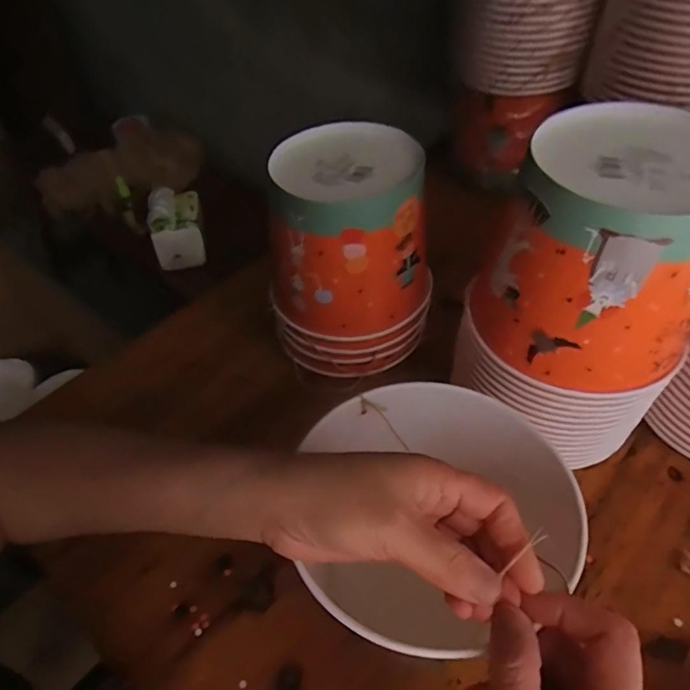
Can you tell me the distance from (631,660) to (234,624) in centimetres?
26.8

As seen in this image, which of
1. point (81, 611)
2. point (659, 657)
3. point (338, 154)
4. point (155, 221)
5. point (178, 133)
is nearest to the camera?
point (659, 657)

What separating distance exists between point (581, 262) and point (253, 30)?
107.1 centimetres

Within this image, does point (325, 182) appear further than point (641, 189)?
Yes

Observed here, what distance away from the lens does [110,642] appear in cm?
34.7

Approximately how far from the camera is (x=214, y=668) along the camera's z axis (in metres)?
0.331

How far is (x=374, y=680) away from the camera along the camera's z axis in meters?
0.322

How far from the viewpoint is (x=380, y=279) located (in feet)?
1.436

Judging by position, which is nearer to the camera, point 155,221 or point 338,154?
point 338,154

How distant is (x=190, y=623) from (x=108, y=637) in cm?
6.4

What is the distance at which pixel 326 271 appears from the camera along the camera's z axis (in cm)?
42.5

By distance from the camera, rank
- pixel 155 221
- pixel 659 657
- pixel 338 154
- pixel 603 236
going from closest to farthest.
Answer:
pixel 603 236, pixel 659 657, pixel 338 154, pixel 155 221

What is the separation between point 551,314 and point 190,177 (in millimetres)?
1075

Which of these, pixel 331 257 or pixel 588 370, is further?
pixel 331 257

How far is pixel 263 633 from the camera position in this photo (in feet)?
1.139

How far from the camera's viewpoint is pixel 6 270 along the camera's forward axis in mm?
897

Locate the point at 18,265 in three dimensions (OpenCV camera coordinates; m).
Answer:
(-0.609, -0.146, 0.916)

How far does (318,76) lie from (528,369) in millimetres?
1131

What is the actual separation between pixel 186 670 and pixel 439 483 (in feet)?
0.824

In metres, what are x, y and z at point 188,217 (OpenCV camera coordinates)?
(-0.291, -0.232, 0.928)

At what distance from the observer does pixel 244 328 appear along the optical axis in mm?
562

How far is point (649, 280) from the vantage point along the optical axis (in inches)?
11.56

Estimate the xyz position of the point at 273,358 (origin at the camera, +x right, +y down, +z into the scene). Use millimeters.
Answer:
(-77, 16, 528)
